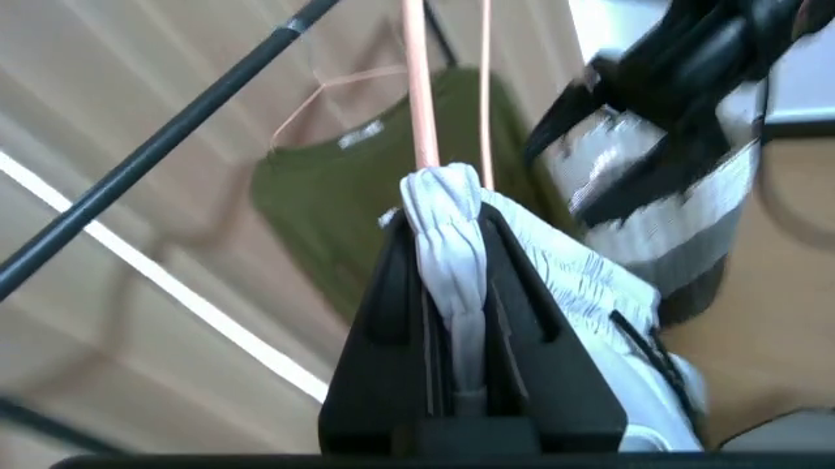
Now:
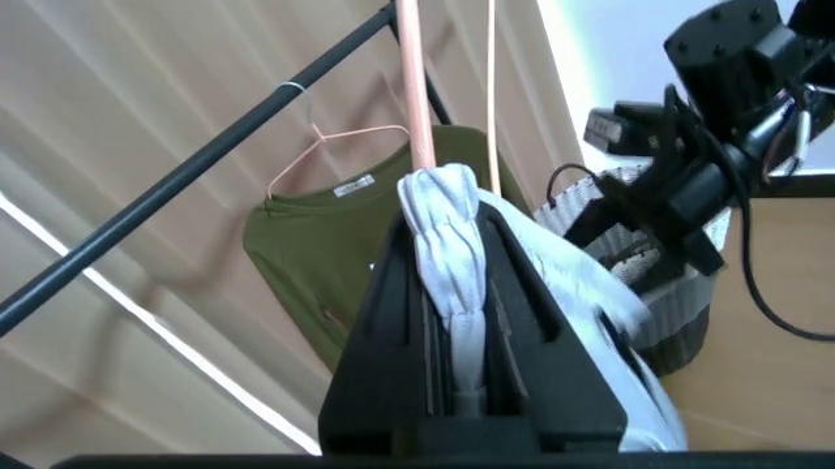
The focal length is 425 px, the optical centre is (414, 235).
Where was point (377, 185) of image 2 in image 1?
[384, 135]
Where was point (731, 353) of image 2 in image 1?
[747, 301]
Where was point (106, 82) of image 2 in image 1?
[91, 27]
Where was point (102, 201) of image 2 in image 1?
[100, 156]
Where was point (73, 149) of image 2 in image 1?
[64, 102]
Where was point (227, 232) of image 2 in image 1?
[232, 187]
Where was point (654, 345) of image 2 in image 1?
[670, 294]
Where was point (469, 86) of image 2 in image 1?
[479, 26]
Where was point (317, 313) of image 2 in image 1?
[328, 267]
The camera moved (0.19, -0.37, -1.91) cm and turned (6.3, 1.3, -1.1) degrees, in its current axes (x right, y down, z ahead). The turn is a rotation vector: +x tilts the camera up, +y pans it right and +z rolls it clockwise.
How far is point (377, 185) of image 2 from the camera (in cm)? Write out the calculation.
Same point in image 1: (384, 135)
Lens distortion: small
With the camera's turn undone = (384, 135) rotated by (-6.3, -1.3, 1.1) degrees = (376, 182)
Shift in y = 182 - 185 = -3 px, too small to triangulate
Depth ≈ 52.3 cm
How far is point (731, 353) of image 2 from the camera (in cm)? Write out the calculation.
Same point in image 1: (747, 301)
Lens distortion: small
With the camera's turn undone = (747, 301) rotated by (-6.3, -1.3, 1.1) degrees = (738, 355)
Shift in x = 738 - 731 = 7 px, too small to triangulate
Depth ≈ 105.9 cm
